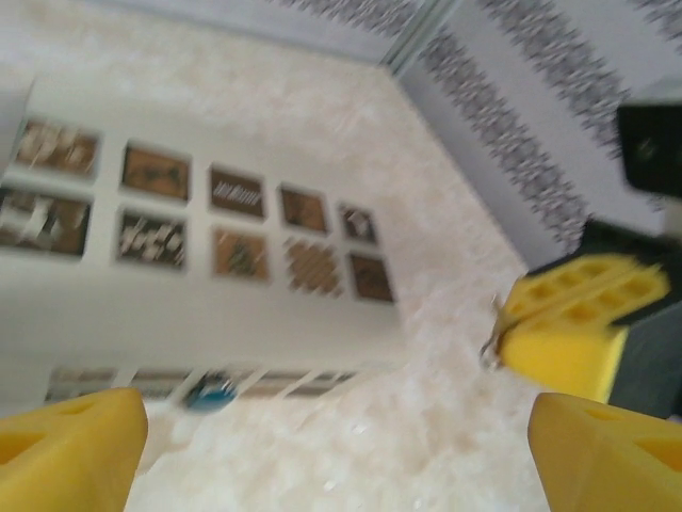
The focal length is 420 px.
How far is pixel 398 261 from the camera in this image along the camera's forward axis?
0.481 m

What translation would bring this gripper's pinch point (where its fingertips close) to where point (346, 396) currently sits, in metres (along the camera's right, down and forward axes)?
(0.010, 0.079, 0.253)

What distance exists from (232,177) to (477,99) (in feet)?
1.943

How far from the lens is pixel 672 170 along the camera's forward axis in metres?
0.157

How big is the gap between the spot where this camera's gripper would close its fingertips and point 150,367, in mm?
139

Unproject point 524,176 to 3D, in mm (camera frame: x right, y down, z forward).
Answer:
(319, -138, 696)

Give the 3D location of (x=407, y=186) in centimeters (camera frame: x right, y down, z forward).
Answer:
(10.3, -10.2, 58.5)

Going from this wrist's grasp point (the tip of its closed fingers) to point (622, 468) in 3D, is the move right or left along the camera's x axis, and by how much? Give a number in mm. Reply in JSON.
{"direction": "right", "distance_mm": 45}

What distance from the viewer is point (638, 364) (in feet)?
0.466

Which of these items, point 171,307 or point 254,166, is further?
point 254,166

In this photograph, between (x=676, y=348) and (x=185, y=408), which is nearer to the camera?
(x=676, y=348)

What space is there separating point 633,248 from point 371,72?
635mm

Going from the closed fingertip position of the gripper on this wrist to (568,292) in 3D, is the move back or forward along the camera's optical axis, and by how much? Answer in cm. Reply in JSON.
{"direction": "forward", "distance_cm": 6.8}

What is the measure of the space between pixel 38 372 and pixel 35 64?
0.292 metres

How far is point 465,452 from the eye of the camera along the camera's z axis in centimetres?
38.4

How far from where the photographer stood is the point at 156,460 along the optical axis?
0.248 metres

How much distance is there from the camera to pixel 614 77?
1.936ft

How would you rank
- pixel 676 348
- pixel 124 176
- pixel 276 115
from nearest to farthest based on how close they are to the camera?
pixel 676 348 < pixel 124 176 < pixel 276 115

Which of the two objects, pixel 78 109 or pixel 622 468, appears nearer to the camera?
pixel 622 468

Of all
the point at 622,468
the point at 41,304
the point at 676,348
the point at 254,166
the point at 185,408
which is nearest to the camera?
the point at 622,468

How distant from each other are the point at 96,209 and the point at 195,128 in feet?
0.329

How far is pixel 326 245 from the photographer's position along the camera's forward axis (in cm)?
30.0

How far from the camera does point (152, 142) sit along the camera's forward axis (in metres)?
0.262

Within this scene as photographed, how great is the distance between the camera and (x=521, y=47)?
0.667 meters

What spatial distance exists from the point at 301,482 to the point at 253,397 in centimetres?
6.7

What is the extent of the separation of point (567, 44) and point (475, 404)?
54.9 cm

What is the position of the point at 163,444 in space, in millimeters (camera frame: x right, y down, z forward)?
(-104, 113, 254)
